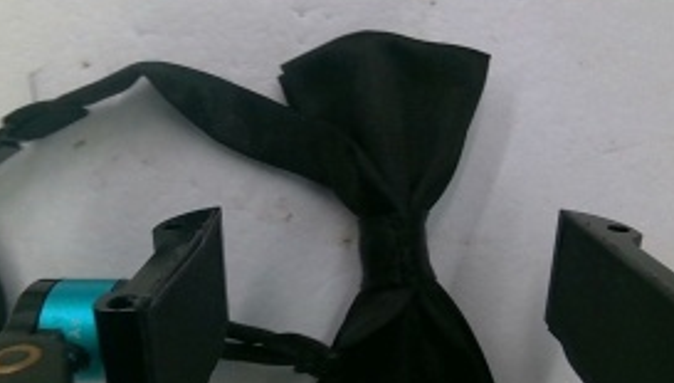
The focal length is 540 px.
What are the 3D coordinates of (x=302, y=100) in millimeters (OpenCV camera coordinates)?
(-8, -21, 123)

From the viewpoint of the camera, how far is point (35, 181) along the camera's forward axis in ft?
0.435

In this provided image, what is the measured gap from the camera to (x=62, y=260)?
129mm

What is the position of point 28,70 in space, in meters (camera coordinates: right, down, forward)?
(-0.078, -0.030, 0.136)

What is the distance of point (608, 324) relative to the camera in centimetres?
8.0

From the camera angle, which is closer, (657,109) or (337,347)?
(337,347)

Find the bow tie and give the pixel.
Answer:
(401, 282)

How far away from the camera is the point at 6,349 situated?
6.4cm

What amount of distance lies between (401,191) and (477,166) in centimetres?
2.7

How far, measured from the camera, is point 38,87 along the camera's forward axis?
5.34 inches

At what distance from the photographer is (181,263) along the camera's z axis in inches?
3.02

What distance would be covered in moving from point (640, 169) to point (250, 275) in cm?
9.5

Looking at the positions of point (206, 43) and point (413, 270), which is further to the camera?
point (206, 43)

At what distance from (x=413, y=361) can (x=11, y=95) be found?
0.118 meters

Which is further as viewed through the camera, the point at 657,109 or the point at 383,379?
the point at 657,109

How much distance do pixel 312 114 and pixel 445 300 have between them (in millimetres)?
52

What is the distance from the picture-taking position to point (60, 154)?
0.437 ft

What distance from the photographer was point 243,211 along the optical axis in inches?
5.08
